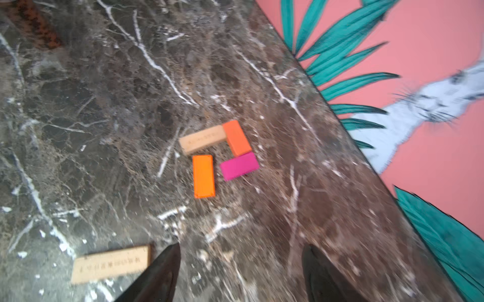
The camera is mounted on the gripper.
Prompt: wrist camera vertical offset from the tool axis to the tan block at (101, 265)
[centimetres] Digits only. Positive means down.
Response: 10.5

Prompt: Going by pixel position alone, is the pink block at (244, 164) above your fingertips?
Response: yes

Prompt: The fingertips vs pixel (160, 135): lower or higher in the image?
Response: lower

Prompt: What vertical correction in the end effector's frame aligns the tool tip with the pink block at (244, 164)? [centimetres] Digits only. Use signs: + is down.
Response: 4.9

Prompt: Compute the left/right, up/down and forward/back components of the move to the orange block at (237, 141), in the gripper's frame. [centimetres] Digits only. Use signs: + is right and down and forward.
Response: [-0.5, 2.1, 20.6]

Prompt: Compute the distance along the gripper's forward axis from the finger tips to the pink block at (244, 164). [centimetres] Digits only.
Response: 18.1

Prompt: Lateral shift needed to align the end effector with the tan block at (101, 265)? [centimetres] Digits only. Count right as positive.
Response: -16.0

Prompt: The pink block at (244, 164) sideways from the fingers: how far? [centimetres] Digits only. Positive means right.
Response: 0.6

